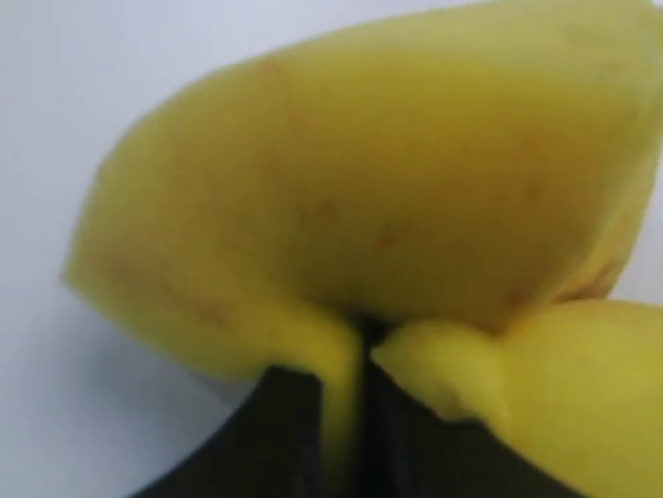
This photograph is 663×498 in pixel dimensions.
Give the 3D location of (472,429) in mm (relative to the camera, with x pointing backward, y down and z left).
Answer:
(-82, 22, -17)

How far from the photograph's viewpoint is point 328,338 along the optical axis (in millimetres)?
104

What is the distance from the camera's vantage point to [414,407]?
0.09 m

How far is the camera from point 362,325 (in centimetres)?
11.0

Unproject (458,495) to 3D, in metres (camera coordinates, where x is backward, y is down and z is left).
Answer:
(-0.064, 0.024, -0.012)

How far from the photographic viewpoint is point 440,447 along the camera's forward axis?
0.08 meters

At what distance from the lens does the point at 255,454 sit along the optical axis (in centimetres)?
7.7

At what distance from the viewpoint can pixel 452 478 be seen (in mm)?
68

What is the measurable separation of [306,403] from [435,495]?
2.9 centimetres

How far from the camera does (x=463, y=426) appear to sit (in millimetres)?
82

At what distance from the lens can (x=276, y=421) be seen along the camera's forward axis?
0.09 m

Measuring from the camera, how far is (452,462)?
0.237 ft

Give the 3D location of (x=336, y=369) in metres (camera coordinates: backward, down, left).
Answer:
(-0.099, 0.018, -0.001)
